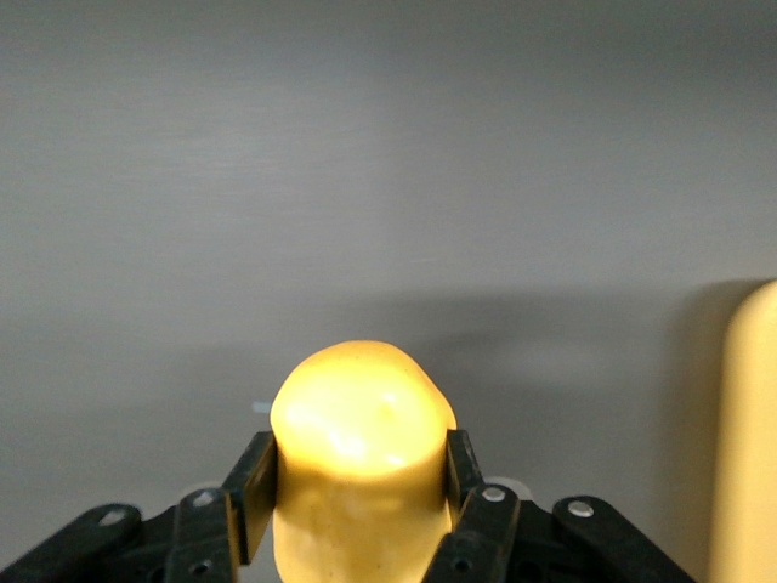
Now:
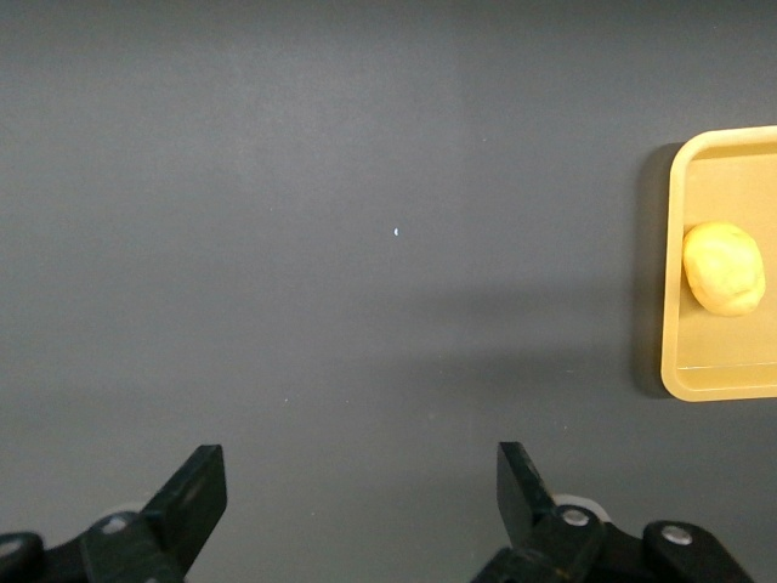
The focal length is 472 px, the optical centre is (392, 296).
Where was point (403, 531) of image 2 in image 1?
out of view
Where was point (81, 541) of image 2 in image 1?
on the gripper
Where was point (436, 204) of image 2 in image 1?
hidden
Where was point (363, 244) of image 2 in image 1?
[199, 428]
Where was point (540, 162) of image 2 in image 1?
[508, 304]
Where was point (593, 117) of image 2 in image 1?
[596, 235]
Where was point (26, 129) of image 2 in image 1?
out of view
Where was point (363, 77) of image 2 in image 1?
[203, 145]
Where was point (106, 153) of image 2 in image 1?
out of view
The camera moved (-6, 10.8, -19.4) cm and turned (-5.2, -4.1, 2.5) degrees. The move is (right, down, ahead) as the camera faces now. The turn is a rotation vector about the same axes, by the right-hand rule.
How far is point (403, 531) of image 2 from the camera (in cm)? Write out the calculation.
Match in image 1: out of view, so can't triangulate
Depth by eye ~ 55.0 cm
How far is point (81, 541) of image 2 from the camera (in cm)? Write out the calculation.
Match in image 1: it moves with the camera, so can't triangulate
Depth by eye ~ 10.1 cm
